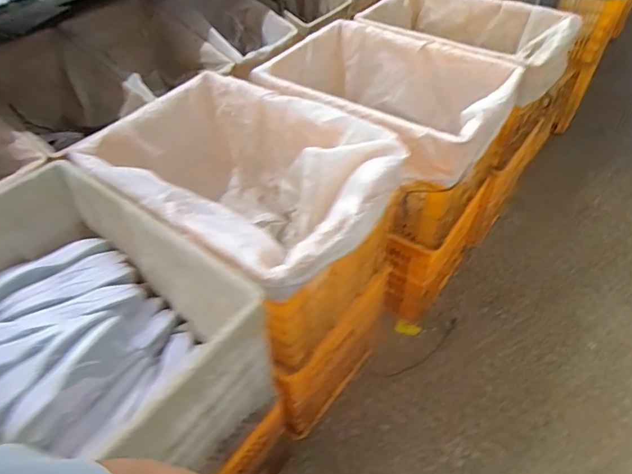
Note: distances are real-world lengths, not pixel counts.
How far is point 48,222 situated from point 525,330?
1571mm

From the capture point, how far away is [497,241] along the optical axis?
6.376ft

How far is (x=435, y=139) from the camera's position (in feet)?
3.633

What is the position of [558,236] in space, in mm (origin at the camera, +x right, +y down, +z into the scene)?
(1075, -1, 1981)

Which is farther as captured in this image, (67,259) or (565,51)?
(565,51)

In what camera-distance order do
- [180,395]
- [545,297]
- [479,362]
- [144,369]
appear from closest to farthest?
[180,395] < [144,369] < [479,362] < [545,297]

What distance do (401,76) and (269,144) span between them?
1.754 feet

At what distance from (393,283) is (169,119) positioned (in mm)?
912

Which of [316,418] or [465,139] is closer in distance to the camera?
[465,139]

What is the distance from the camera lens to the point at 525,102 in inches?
55.83

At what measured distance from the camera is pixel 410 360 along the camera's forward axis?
62.36 inches

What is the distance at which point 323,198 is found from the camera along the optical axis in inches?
44.01

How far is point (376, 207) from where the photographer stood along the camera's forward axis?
939mm

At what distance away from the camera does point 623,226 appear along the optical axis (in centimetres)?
202.4

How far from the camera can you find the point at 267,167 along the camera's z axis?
1.414m

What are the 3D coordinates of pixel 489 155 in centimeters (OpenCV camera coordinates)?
(56.1, -26.3, 144.8)

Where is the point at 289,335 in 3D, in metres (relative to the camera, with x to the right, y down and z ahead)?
(-0.058, 0.217, 0.988)

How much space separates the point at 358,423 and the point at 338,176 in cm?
82.4

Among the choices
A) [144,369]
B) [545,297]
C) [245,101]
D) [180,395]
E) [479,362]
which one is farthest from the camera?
[545,297]

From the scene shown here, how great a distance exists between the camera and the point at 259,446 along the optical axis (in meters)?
1.090

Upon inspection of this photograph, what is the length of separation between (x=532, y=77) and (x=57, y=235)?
53.76 inches

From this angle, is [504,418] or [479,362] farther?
[479,362]

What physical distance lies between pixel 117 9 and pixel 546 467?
7.775 feet
